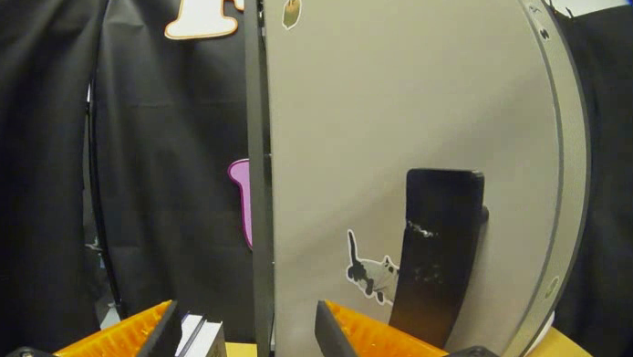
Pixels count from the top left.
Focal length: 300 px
<question>please estimate depth for the surface at column 193, row 331
I need it in centimetres.</question>
<answer>42.3 cm</answer>
<question>Which is at a greater distance from the camera, the cabinet at column 253, row 120 or the surface at column 233, row 282?</question>
<answer>the surface at column 233, row 282</answer>
<question>Camera distance of the surface at column 94, row 300? I need it in centimetres.</question>
<answer>51.2 cm</answer>
<question>What's the camera depth reading for the surface at column 212, row 350? I need it in centimetres.</question>
<answer>40.2 cm</answer>
<question>how far away is the surface at column 219, row 141 from the camera in this shot
I need it in centimetres.</question>
<answer>61.4 cm</answer>
<question>How far is the surface at column 233, row 282 from the cabinet at column 253, row 120? I need it in centimetres.</question>
<answer>54.5 cm</answer>
<question>30 cm — is the surface at column 86, row 211 closer than that to the camera?</question>
<answer>nope</answer>
